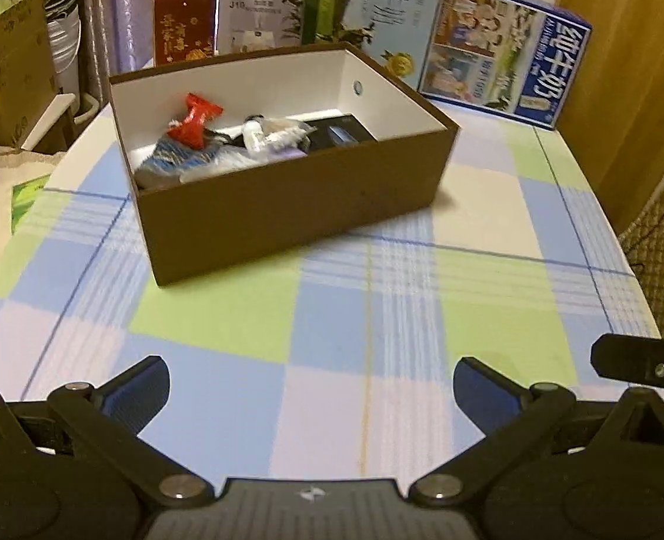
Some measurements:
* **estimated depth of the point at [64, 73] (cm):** 129.3
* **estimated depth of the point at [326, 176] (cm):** 40.3
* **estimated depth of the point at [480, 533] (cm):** 5.1
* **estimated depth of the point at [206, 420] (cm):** 32.3
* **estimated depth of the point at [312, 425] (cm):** 33.5
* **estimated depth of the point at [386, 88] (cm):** 53.6
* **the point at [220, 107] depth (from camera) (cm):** 53.1
